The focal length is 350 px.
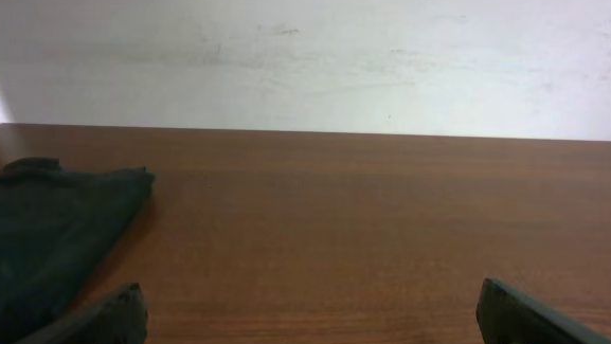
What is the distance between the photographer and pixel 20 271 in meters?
0.281

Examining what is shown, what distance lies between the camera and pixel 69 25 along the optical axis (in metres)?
0.567

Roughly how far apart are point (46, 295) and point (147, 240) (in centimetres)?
10.3

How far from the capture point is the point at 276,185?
1.542ft

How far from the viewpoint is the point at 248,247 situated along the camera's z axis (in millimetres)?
360

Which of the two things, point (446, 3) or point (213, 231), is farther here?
point (446, 3)

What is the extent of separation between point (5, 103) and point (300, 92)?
533mm

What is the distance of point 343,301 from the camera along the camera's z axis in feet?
0.984

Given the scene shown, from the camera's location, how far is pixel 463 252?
0.358 metres

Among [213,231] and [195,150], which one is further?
[195,150]

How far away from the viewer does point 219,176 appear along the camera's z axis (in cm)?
48.6

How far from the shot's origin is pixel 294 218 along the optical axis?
40.5 cm

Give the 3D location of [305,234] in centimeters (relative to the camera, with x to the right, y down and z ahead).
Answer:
(0.0, 6.9, 37.9)

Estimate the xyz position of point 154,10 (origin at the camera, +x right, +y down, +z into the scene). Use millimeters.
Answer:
(-240, -257, 552)

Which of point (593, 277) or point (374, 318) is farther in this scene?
point (593, 277)

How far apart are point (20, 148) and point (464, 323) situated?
664 mm

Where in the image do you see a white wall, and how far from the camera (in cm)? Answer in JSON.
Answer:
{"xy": [313, 51], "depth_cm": 57.5}

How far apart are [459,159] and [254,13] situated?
0.404 metres
